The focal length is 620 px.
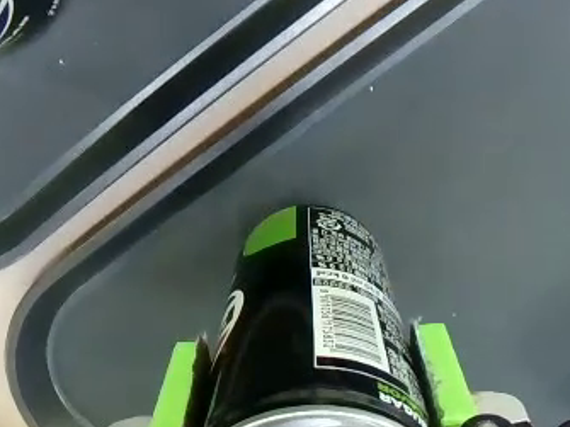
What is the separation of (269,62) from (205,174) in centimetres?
4.4

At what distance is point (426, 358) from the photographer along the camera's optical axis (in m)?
0.132

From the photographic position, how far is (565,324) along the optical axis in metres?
0.245

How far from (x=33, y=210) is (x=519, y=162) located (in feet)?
0.589

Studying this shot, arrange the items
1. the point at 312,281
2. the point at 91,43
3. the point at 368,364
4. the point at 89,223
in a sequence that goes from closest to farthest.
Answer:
the point at 368,364, the point at 312,281, the point at 91,43, the point at 89,223

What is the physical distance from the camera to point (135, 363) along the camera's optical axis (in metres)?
0.232

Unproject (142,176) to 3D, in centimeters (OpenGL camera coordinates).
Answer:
(-5.0, 1.3, -21.1)

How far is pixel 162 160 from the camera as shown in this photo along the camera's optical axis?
20.9 cm

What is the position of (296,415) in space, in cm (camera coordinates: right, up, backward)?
(0.2, -3.5, -10.2)

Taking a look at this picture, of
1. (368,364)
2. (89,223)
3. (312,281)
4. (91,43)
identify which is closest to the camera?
(368,364)

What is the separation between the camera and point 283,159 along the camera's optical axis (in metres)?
0.212

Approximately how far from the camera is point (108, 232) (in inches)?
8.35

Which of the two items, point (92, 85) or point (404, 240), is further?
point (404, 240)

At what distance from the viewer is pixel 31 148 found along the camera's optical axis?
0.665 ft

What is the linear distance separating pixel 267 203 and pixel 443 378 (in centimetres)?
10.7

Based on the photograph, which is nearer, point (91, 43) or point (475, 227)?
point (91, 43)

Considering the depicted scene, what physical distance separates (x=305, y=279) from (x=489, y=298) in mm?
117

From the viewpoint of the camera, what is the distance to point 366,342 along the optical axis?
12.5cm

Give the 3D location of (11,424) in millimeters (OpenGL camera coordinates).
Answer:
(-119, -94, -241)

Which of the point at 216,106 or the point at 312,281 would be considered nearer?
the point at 312,281

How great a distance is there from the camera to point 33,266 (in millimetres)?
218

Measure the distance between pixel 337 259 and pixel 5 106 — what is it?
0.126 m

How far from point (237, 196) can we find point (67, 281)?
0.072 metres
